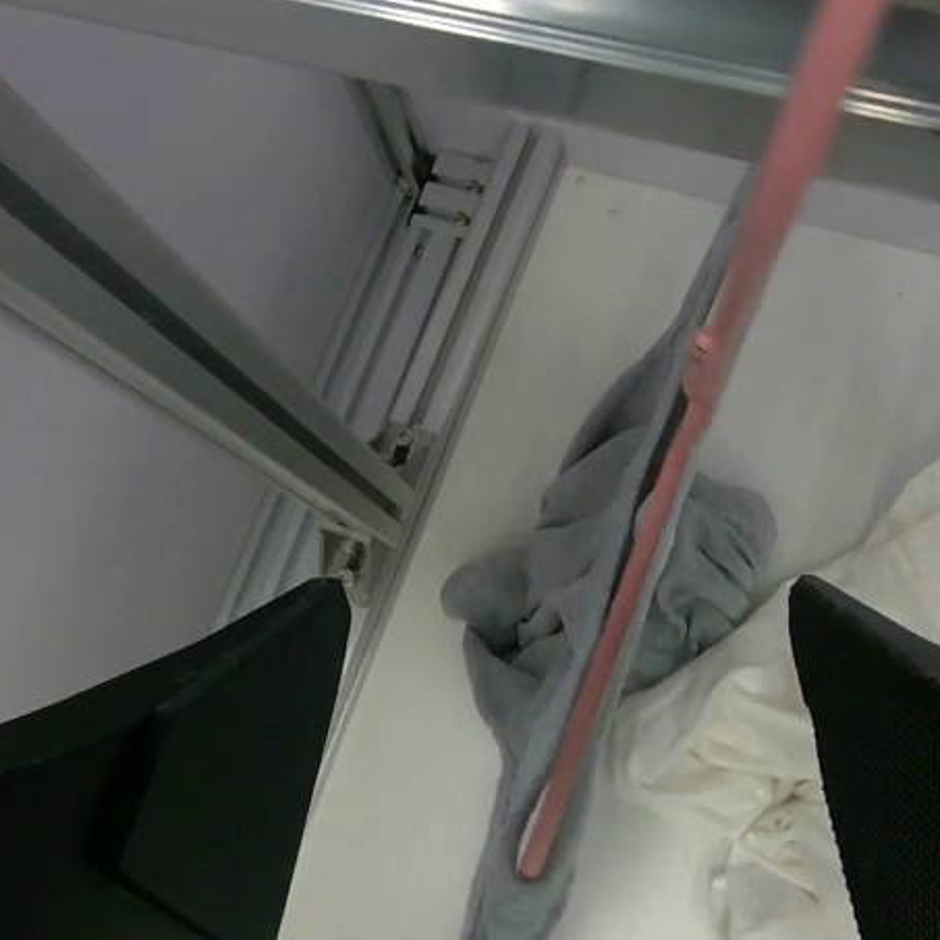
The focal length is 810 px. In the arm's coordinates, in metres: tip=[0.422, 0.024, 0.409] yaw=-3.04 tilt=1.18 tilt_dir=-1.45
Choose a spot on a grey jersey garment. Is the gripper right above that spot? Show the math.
Grey jersey garment: at (534, 600)
Spot straight below the gripper: (597, 705)
Error right in the picture: about -0.038 m
Error up in the picture: about 0.061 m
Picture right, in the arm's axes = (cos(yaw), sin(yaw)) = (cos(-3.04), sin(-3.04)) = (-0.995, -0.101)
Picture up, in the arm's axes = (-sin(yaw), cos(yaw)) = (0.101, -0.995)
Move = error right * picture right + error up * picture up = -0.038 * (-0.995, -0.101) + 0.061 * (0.101, -0.995) = (0.044, -0.057) m
New position = tip + move = (0.422, 0.024) + (0.044, -0.057) = (0.466, -0.033) m
Length of the move = sqrt(0.044^2 + (-0.057)^2) = 0.072 m
Lined up (within 0.02 m)? 0.072 >= 0.02, so no
